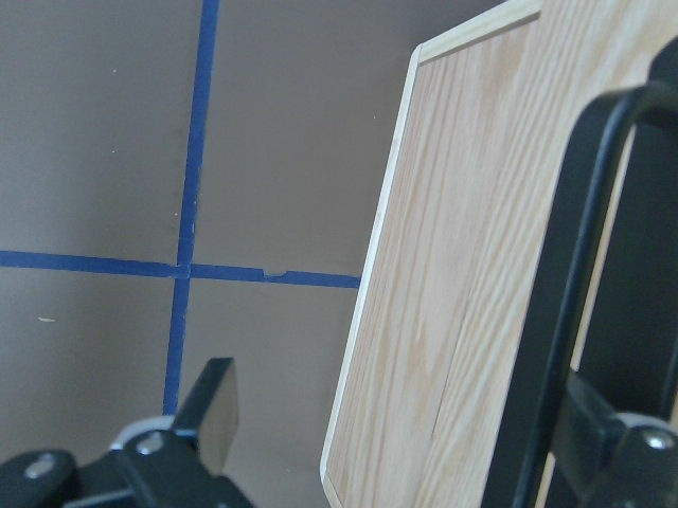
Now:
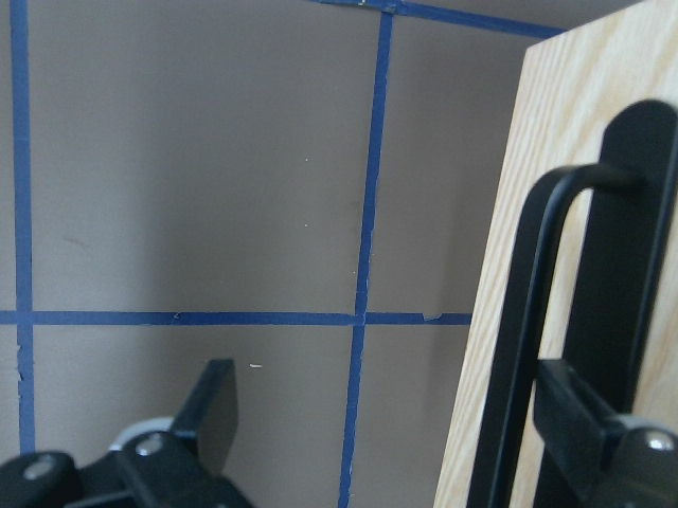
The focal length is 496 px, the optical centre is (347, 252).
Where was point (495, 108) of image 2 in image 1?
[354, 35]
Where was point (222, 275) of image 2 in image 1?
[1, 204]
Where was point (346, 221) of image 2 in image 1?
[167, 151]
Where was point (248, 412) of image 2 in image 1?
[36, 376]
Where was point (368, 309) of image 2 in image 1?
[193, 260]
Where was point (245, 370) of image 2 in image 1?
[31, 325]
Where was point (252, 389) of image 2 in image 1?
[42, 349]
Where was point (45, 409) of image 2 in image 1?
out of view
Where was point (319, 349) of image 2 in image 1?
[130, 304]
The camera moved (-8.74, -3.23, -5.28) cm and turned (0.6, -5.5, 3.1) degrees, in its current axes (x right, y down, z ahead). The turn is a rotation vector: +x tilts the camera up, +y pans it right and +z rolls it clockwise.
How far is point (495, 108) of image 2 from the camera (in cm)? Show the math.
Match in image 1: (354, 35)
Lens distortion: small
Corrected for the turn = (354, 35) rotated by (-0.6, 5.5, -3.1) degrees = (390, 39)
Shift in x = 390 − 495 = -105 px
Pixels from centre = 390 − 347 = 43 px
Depth = (focal length × move right − pixels from centre × move ahead) ÷ shift = (496 × (-8.74) − 43 × (-5.28)) ÷ (-105) = (-4335.04 − (-227.04)) ÷ (-105) = -4108 ÷ (-105) = 39.1 cm
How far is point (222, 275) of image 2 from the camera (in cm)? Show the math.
Match in image 1: (1, 204)
Lens distortion: small
Corrected for the turn = (1, 204) rotated by (-0.6, 5.5, -3.1) degrees = (66, 228)
Shift in x = 66 − 222 = -156 px
Pixels from centre = 66 − 347 = -281 px
Depth = (focal length × move right − pixels from centre × move ahead) ÷ shift = (496 × (-8.74) − (-281) × (-5.28)) ÷ (-156) = (-4335.04 − 1483.68) ÷ (-156) = -5818.72 ÷ (-156) = 37.3 cm
